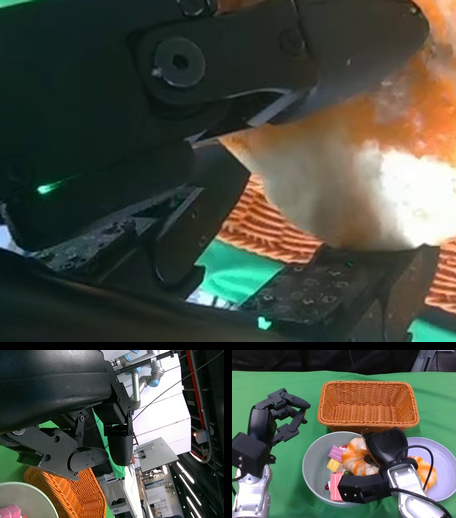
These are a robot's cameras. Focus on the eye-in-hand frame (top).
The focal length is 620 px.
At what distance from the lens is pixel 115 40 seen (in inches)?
3.09

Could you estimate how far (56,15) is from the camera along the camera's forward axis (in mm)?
76

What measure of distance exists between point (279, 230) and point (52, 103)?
274 mm

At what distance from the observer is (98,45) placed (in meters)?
0.078

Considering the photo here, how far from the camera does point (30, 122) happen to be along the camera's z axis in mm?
73

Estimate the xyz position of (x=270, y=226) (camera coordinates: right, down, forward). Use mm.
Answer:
(24, 31, 341)

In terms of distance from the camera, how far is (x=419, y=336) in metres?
0.753

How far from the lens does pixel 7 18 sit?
0.074 metres

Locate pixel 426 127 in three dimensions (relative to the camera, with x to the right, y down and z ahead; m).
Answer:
(0.034, -0.008, 0.103)

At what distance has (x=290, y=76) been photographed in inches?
3.37

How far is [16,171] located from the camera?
0.072m

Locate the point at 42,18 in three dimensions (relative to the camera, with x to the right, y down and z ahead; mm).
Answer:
(-21, -18, 75)

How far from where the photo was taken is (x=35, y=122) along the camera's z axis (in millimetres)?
73
